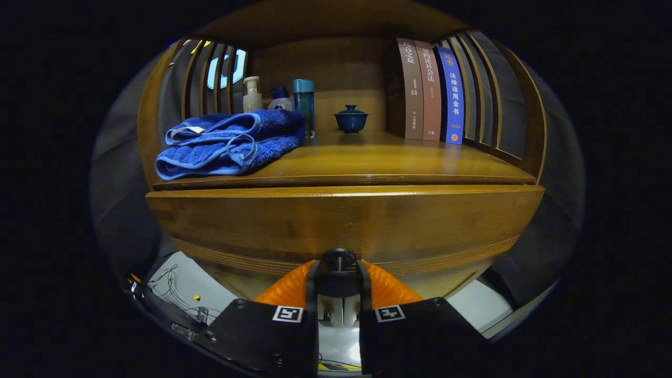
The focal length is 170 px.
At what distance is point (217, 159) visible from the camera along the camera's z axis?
0.128 metres

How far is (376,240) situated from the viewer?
0.439 feet

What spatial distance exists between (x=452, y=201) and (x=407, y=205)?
39mm

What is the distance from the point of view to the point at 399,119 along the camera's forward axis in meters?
0.295

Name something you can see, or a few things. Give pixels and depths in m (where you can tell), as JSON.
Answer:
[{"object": "teal bottle", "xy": [303, 105], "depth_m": 0.278}, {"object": "small dark round knob", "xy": [338, 258]}, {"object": "small blue lidded cup", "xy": [350, 119], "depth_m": 0.301}, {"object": "folded blue towel", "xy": [230, 142], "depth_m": 0.120}, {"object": "white pump bottle", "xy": [252, 95], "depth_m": 0.272}]

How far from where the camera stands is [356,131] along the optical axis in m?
0.328

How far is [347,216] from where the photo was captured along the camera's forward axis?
0.121 metres

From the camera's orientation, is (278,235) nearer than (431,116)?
Yes

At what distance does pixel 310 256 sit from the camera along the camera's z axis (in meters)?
0.145

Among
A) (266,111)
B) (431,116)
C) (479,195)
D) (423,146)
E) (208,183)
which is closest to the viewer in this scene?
(479,195)

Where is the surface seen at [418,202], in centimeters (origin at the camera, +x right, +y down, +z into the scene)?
(5.7, 0.6, 11.4)

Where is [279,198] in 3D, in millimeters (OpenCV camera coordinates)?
(-41, 2, 114)

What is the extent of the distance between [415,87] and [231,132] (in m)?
0.294

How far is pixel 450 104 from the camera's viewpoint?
0.734 feet

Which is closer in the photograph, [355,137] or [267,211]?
[267,211]

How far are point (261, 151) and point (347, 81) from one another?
0.377m

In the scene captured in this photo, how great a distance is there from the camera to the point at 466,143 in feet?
0.871

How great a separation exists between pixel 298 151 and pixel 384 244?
0.149m
